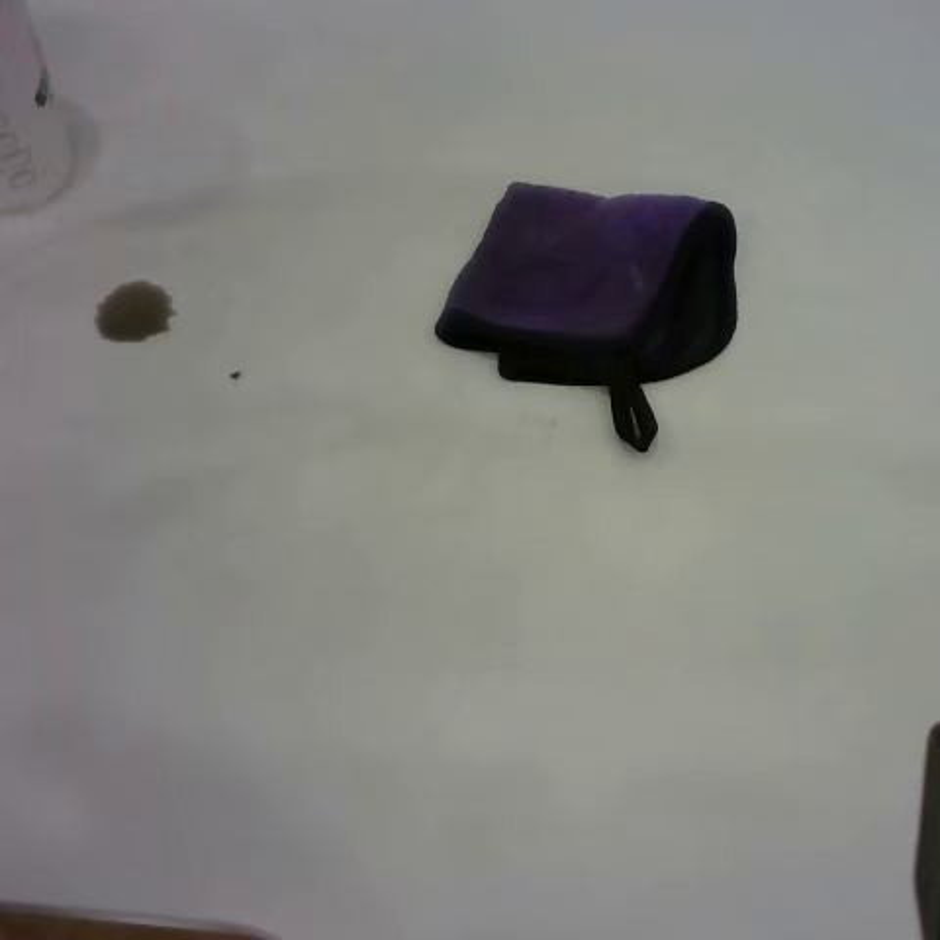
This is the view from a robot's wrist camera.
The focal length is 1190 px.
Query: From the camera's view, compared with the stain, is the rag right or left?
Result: Right.
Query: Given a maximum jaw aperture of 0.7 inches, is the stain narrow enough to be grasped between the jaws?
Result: No.
